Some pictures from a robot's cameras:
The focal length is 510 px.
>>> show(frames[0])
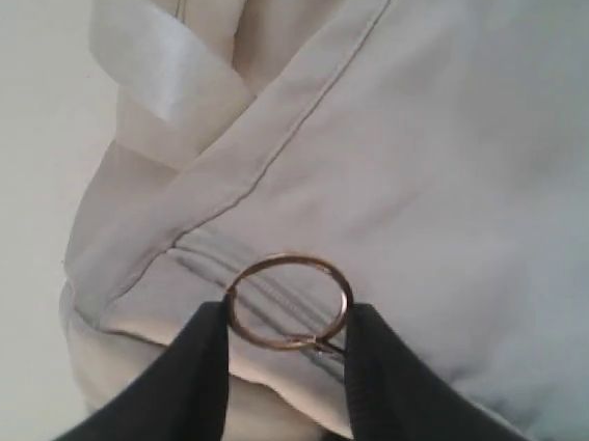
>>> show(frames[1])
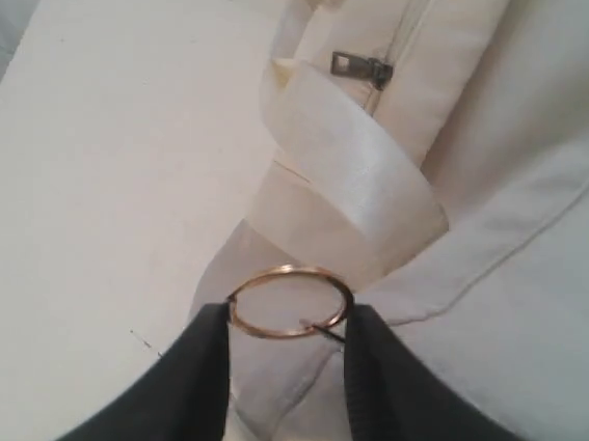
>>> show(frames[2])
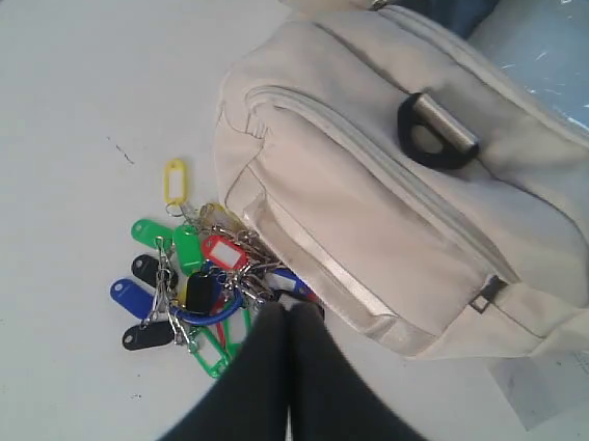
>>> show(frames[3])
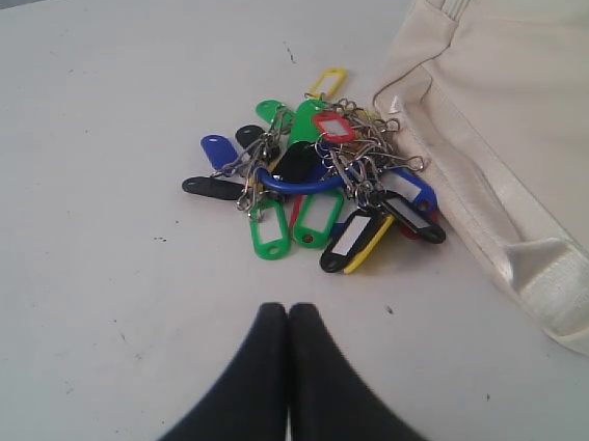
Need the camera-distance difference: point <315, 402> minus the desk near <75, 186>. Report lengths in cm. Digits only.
-28.8

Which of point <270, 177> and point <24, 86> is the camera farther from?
point <24, 86>

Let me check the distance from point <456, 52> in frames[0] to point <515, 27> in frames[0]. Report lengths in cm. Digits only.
2.2

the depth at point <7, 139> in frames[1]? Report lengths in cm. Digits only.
44.3

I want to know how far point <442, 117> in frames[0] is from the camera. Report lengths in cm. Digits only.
20.3

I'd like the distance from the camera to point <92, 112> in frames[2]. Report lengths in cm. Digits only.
52.6

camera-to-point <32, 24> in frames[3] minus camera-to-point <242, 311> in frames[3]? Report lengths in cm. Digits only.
29.7

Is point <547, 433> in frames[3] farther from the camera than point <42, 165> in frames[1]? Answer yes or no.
no

